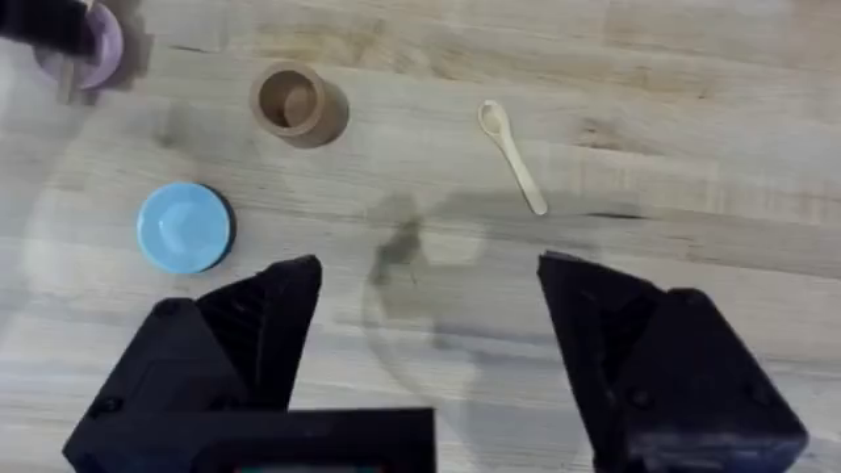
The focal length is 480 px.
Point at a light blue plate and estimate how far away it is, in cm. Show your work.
Pixel: (185, 227)
Edge pixels: (137, 227), (234, 227)
Apparent size = 234 - 137 = 97 px
True size ~ 8.3 cm
Distance from the camera = focal length * true size / apparent size = 480 * 8.3 / 97 = 41.1 cm
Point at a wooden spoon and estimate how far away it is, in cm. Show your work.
Pixel: (513, 157)
Edge pixels: (484, 101), (541, 215)
Apparent size = sqrt((541 - 484)**2 + (215 - 101)**2) = 127 px
True size ~ 11.3 cm
Distance from the camera = focal length * true size / apparent size = 480 * 11.3 / 127 = 42.7 cm
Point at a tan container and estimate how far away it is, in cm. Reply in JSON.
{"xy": [292, 100], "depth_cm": 41.0}
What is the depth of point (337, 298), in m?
0.427
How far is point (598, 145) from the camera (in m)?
0.430
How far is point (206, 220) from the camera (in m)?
0.418
